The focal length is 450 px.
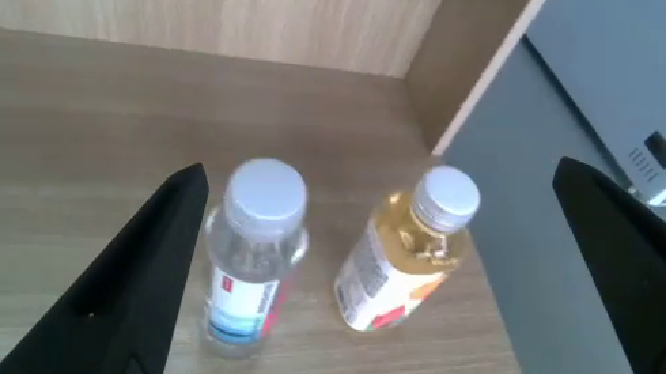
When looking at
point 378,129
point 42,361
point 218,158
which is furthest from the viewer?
point 378,129

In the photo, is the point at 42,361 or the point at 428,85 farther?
the point at 428,85

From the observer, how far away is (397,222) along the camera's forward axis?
0.300 metres

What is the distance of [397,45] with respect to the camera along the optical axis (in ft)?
1.918

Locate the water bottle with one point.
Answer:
[250, 263]

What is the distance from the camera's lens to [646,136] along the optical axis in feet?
5.811

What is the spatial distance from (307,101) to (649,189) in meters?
1.807

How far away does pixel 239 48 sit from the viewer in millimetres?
548

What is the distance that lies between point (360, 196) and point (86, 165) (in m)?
0.272

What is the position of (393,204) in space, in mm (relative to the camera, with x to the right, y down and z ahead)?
(42, 12, 308)

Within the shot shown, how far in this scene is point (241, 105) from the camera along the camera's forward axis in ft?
1.697

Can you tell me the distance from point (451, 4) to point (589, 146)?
1831 millimetres

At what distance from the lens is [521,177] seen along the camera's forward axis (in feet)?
5.863

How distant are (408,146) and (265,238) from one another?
1.232 ft

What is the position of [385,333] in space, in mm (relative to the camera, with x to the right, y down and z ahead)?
(48, 135, 403)

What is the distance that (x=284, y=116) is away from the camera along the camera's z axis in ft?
1.729

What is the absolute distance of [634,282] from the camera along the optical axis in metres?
0.087

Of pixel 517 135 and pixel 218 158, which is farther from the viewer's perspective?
pixel 517 135
